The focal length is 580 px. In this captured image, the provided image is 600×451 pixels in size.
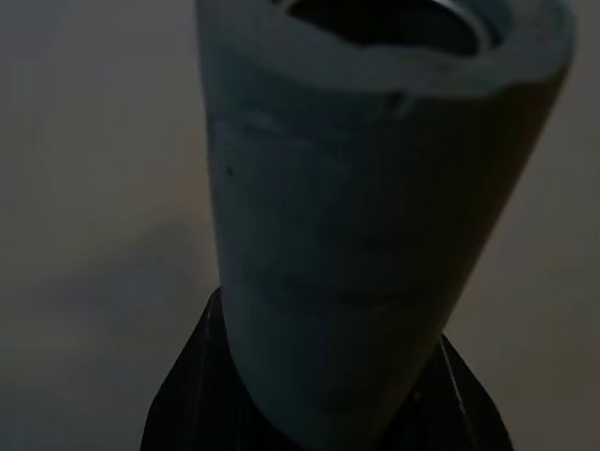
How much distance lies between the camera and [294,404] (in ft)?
0.22

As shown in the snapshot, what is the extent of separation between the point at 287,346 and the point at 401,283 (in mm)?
14

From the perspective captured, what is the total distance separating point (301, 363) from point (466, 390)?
0.079 ft

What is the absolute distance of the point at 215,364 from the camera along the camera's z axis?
0.07m

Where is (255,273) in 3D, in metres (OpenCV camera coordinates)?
(-0.004, 0.005, 0.055)

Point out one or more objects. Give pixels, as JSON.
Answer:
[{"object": "broom handle", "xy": [365, 207]}]

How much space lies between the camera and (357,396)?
0.07 metres

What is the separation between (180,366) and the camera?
7.2 centimetres

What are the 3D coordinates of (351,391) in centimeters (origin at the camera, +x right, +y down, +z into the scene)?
(0.6, 1.8, 6.5)

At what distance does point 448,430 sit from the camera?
0.07m

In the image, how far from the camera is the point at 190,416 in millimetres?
65

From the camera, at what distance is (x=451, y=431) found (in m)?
0.07

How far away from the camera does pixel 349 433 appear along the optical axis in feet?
0.23
